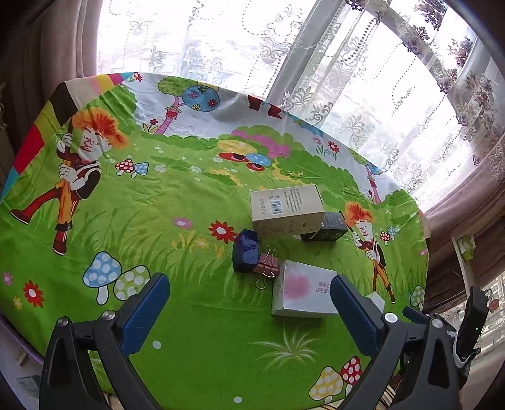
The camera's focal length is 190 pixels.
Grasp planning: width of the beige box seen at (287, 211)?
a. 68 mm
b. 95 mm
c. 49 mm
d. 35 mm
a. 68 mm
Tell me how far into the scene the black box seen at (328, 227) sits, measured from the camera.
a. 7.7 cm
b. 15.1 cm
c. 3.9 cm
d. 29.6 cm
d. 29.6 cm
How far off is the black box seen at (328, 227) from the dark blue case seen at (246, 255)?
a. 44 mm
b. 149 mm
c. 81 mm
b. 149 mm
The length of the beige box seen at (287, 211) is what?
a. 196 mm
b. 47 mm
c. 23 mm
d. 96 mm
d. 96 mm
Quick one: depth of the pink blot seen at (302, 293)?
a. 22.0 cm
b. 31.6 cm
a. 22.0 cm
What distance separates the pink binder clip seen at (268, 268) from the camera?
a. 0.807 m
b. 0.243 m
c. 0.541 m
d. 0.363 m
b. 0.243 m
